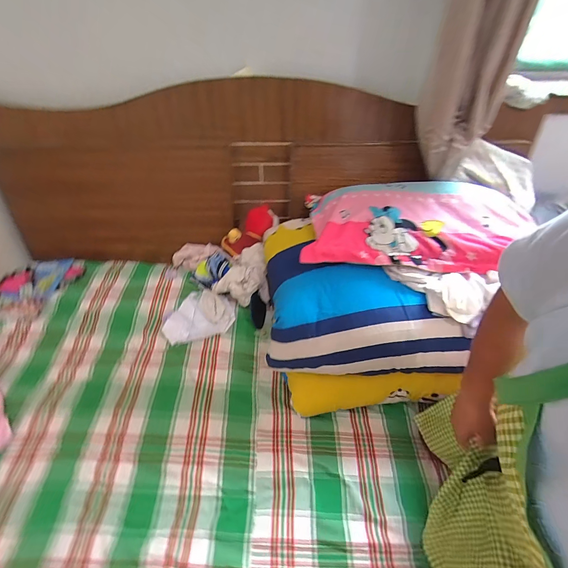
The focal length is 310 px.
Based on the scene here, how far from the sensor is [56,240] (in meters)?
1.08

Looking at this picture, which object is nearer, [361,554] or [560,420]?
[560,420]

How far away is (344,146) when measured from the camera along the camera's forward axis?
96.9 cm

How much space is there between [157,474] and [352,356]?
1.747 feet

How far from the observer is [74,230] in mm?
1049

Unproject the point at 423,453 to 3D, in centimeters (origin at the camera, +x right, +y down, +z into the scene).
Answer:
(35.6, 43.1, 78.7)

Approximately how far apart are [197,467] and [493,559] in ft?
2.02

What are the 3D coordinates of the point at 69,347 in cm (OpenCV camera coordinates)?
(-65.1, 19.2, 93.1)

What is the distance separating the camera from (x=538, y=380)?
0.24 metres

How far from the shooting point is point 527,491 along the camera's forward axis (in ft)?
0.81

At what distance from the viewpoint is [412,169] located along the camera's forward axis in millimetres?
996

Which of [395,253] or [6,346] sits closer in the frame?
[395,253]

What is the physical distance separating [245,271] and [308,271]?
294 millimetres

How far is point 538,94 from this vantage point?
905mm

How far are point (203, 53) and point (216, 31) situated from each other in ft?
0.46

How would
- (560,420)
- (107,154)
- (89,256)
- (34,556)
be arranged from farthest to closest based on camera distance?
(89,256), (107,154), (34,556), (560,420)

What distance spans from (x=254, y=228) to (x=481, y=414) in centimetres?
82.3

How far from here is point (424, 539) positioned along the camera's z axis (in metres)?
0.67

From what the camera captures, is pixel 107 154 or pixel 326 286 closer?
pixel 326 286

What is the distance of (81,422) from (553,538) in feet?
3.02

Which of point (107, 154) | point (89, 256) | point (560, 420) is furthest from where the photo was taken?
point (89, 256)

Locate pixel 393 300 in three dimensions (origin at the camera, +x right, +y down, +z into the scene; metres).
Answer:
(0.251, 0.037, 0.703)

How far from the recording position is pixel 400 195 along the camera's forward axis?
825 millimetres
